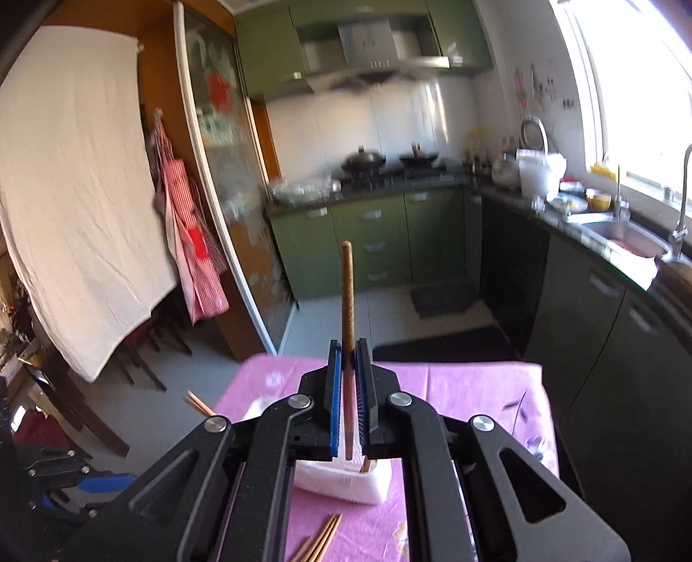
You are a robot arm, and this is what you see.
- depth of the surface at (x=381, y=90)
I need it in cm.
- Looks like 166.1 centimetres.
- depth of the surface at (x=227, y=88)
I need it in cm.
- Looks like 118.0 centimetres.
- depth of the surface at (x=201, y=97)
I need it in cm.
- Looks like 92.6 centimetres.
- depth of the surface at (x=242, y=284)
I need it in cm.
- Looks like 123.9 centimetres.
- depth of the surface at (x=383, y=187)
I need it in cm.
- Looks like 160.4 centimetres.
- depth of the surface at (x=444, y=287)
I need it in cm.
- Looks like 185.6 centimetres.
